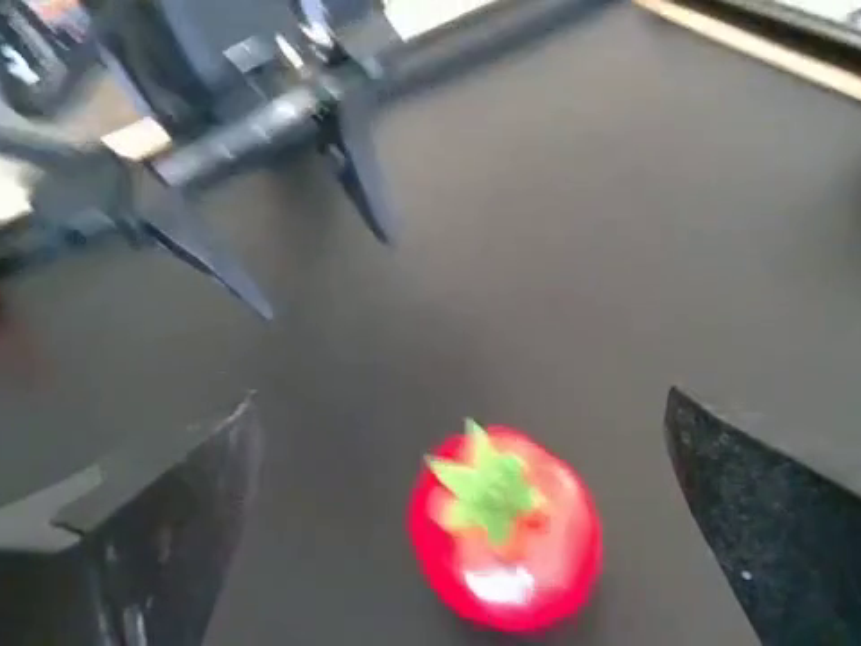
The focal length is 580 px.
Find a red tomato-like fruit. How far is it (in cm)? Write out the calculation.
Position in the image: (503, 512)
Edge pixels: (440, 596), (569, 467)
Apparent span = sqrt((569 - 440)^2 + (596 - 467)^2) = 182 px
Actual span ≈ 6.4 cm
Distance = focal length * actual span / apparent span = 580 * 6.4 / 182 = 20.4 cm
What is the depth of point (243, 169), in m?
0.553
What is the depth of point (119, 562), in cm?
6.2
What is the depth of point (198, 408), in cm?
35.7
